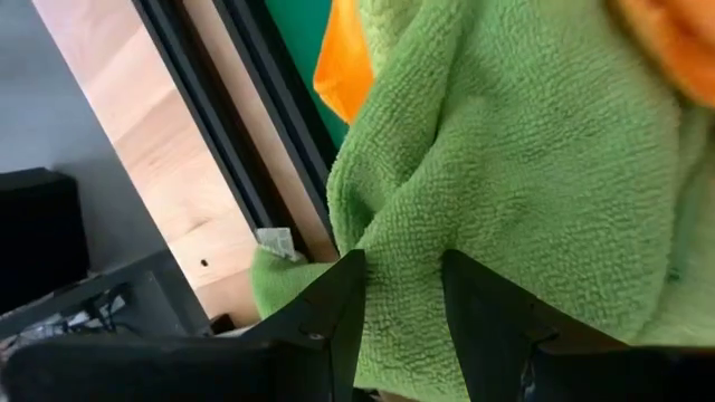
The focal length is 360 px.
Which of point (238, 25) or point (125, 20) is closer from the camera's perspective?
point (238, 25)

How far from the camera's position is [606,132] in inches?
4.46

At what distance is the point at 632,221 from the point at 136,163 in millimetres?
330

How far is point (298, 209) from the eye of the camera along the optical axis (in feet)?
0.783

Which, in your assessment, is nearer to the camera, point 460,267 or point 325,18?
point 460,267

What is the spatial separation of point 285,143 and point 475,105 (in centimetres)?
12.9

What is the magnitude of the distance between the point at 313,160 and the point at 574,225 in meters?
0.142

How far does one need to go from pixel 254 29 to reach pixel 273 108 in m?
0.043

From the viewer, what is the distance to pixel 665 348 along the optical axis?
0.115 ft

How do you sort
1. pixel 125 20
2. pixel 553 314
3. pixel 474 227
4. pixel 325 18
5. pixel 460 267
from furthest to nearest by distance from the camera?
pixel 125 20 > pixel 325 18 > pixel 474 227 > pixel 460 267 > pixel 553 314

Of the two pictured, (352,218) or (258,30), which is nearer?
(352,218)

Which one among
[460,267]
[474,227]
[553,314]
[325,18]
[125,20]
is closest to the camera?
[553,314]

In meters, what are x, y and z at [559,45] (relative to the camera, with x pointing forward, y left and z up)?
(0.111, -0.062, 0.050)

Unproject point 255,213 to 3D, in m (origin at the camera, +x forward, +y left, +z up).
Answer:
(0.244, 0.071, -0.006)

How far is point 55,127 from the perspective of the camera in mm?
1790

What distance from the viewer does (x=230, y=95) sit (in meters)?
0.234

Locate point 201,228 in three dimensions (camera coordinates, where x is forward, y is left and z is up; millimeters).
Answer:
(286, 126, -19)

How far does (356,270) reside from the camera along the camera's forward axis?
0.089 m

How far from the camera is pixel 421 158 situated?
0.370 feet

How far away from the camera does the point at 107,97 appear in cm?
28.8

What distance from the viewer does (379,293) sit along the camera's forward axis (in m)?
0.104

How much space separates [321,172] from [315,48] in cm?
6.9

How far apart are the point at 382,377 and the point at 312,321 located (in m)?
0.057
